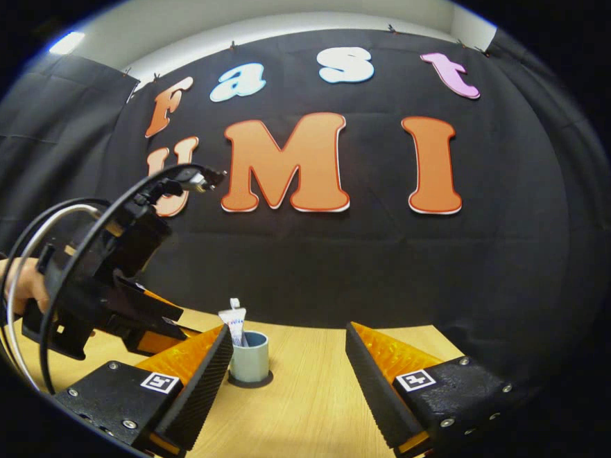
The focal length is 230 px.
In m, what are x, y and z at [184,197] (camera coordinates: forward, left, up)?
(0.653, 0.396, 0.122)

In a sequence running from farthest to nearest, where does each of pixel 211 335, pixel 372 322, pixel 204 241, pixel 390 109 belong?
pixel 204 241 > pixel 372 322 > pixel 390 109 > pixel 211 335

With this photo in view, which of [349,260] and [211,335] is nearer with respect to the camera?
[211,335]

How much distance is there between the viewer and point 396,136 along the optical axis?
0.48 meters

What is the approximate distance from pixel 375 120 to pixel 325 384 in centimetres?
67.6

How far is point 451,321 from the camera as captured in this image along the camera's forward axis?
484mm

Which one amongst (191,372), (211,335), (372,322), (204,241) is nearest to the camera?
(191,372)

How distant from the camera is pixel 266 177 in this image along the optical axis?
0.57m

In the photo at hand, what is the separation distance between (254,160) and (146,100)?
0.81 metres

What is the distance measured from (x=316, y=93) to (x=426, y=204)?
0.45 m

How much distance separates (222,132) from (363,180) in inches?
17.94

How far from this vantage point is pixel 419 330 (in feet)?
1.65

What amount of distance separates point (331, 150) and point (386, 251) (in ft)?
1.02

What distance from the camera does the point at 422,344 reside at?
1.398 ft

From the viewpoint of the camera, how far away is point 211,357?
94mm

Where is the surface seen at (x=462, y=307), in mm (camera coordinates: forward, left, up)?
(472, -448, -243)

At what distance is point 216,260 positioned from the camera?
2.107 feet

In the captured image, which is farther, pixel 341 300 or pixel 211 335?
pixel 341 300

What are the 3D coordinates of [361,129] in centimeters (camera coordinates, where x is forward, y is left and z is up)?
(50.2, -14.8, 28.6)

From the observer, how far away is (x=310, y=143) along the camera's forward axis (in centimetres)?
53.3

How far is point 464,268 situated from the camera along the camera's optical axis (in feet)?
1.52

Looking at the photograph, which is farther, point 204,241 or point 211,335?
point 204,241

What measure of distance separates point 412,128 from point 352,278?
18.38 inches
